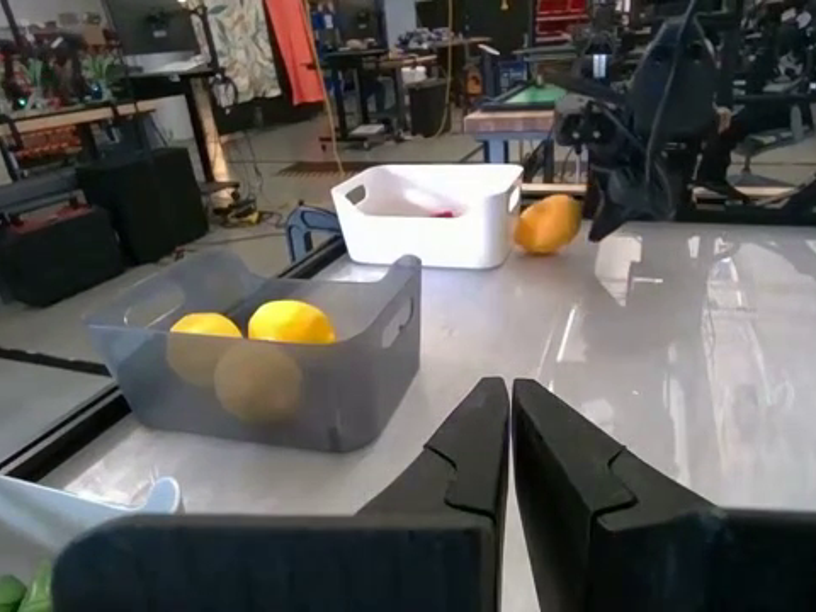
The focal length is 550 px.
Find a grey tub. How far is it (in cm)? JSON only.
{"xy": [306, 400], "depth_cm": 31.9}
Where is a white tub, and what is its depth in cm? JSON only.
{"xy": [424, 225], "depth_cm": 55.6}
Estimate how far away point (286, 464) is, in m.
0.330
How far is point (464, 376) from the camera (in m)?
0.403
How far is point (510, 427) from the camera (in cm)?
8.9
